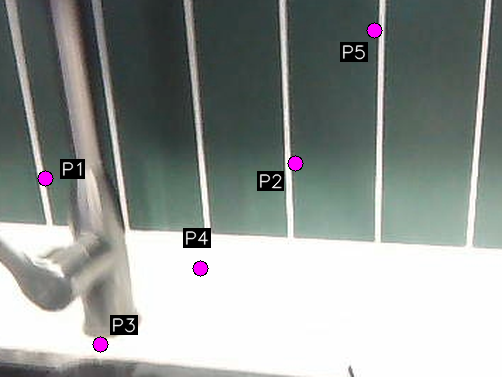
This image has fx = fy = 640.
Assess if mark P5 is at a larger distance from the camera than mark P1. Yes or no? no
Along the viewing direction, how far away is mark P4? 0.580 m
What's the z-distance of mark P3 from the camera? 0.517 m
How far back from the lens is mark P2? 0.537 m
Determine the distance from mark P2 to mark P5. 0.123 m
